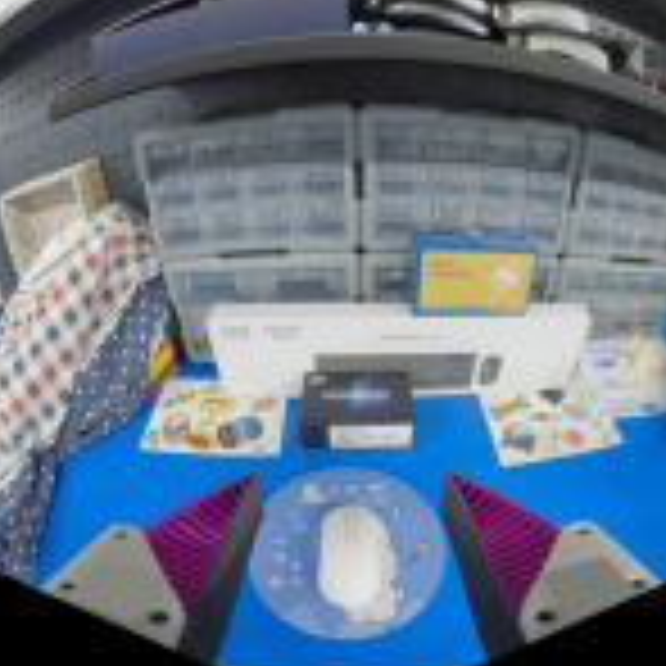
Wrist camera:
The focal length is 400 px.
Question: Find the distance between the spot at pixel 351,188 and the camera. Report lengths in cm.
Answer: ~45.3 cm

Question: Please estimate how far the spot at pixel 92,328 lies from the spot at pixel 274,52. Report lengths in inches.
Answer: ~17.7 in

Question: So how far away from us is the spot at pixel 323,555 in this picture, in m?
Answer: ~0.353 m

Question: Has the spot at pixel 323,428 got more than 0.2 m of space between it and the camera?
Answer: yep

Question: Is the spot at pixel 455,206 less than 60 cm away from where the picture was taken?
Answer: yep

